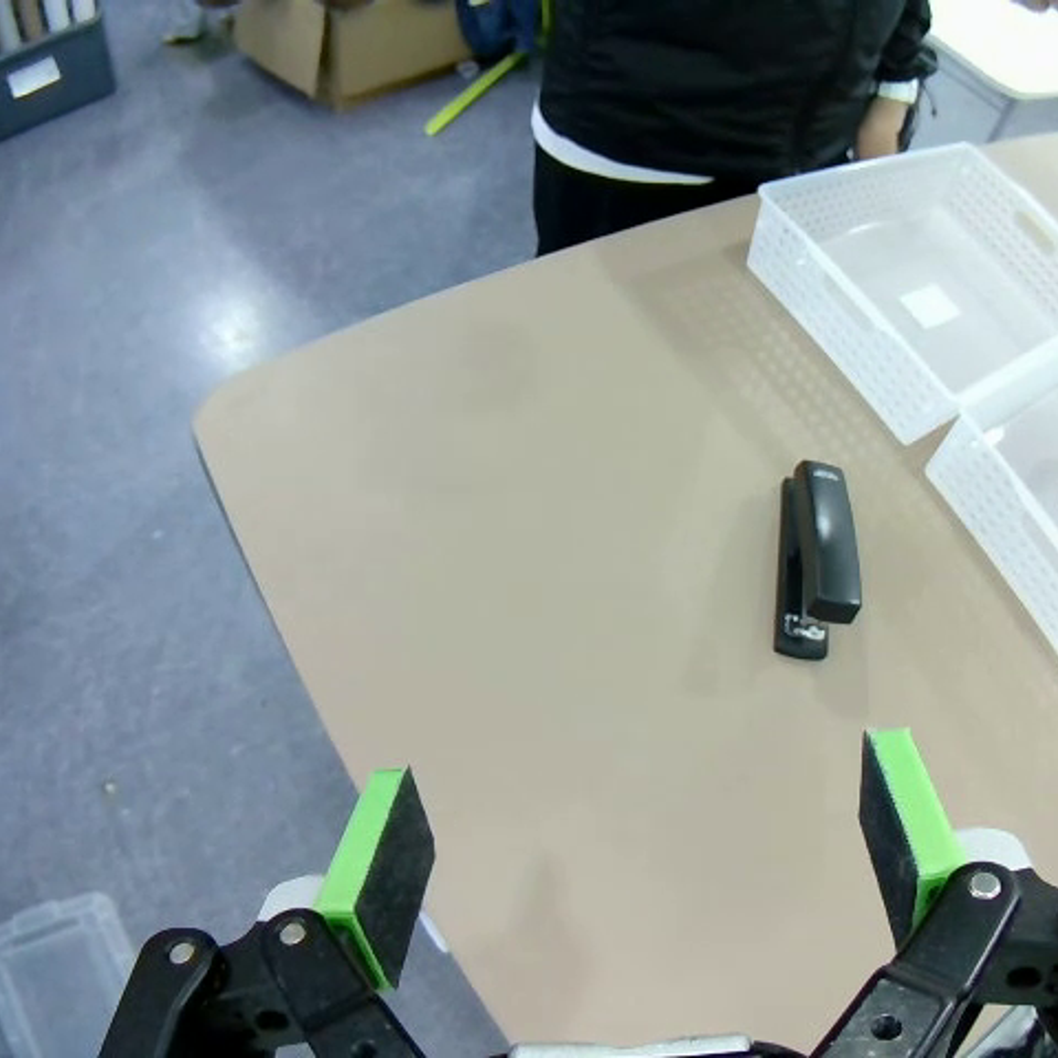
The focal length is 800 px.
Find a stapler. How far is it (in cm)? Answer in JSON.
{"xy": [823, 556], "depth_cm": 42.8}
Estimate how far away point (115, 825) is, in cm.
112.4
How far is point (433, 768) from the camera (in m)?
0.403
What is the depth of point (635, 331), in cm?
55.2
